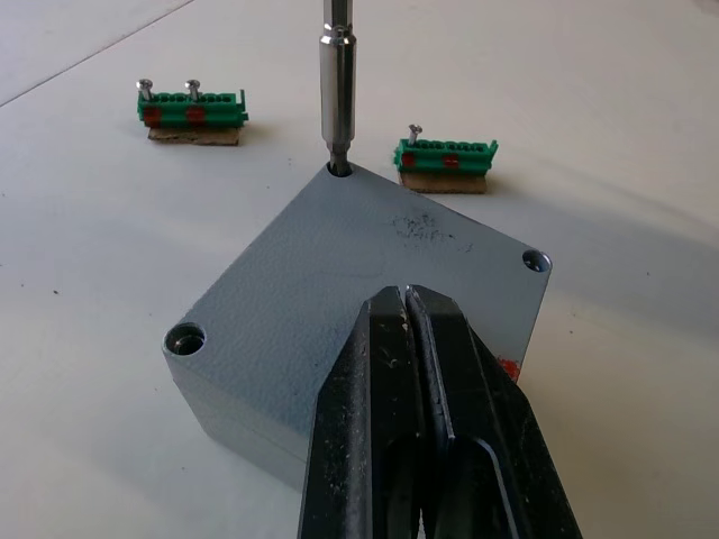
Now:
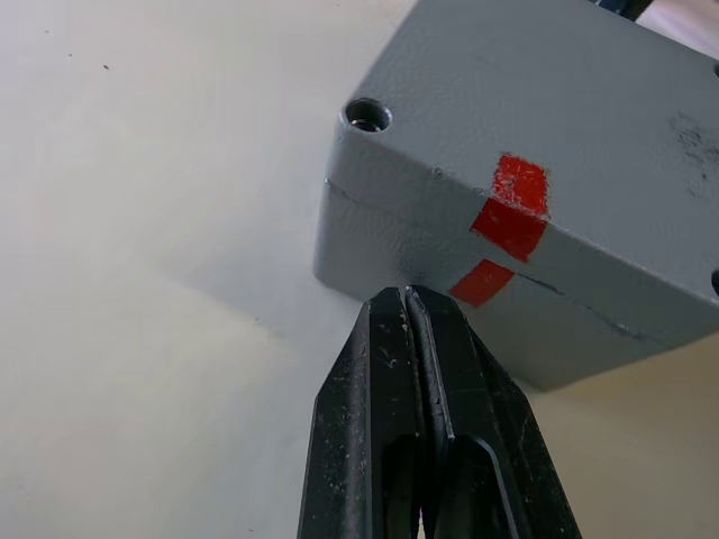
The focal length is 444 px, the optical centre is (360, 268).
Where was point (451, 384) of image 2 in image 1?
on the gripper
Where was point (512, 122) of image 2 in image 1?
hidden
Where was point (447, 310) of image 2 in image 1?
on the gripper
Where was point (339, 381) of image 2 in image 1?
on the gripper
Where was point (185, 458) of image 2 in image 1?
out of view
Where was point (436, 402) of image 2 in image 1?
on the gripper
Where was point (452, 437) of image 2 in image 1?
on the gripper
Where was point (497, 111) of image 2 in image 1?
hidden
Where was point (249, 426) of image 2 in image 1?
out of view
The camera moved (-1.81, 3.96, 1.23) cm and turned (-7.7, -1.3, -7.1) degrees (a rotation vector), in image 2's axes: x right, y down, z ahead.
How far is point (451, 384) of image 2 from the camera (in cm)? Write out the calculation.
Match in image 1: it moves with the camera, so can't triangulate
Depth by eye ≈ 6.3 cm
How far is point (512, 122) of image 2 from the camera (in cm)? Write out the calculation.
Match in image 1: hidden, so can't triangulate
Depth by eye ≈ 7.8 cm
